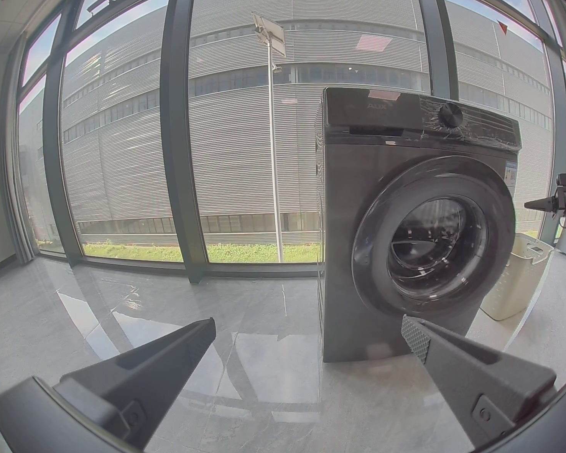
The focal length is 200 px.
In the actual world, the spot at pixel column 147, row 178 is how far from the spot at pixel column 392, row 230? Roughly 137.5 centimetres.
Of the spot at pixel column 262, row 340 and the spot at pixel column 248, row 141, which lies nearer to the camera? The spot at pixel column 262, row 340.
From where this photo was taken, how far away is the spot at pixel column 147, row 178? Roughly 113.8 centimetres.
